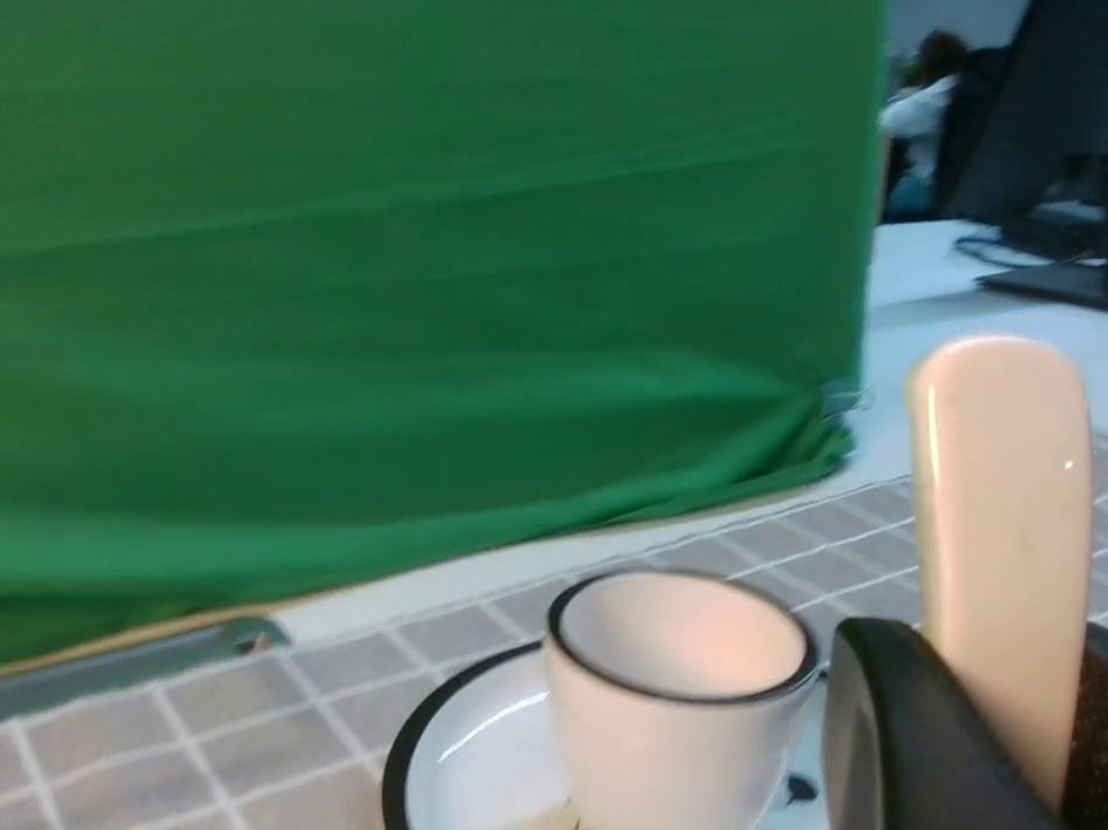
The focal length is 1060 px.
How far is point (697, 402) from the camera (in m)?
0.581
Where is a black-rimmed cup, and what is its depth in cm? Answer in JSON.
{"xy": [679, 654], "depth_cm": 32.0}
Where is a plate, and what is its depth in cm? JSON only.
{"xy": [476, 787], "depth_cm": 34.0}
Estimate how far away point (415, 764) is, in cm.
33.3
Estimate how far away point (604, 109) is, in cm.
50.2
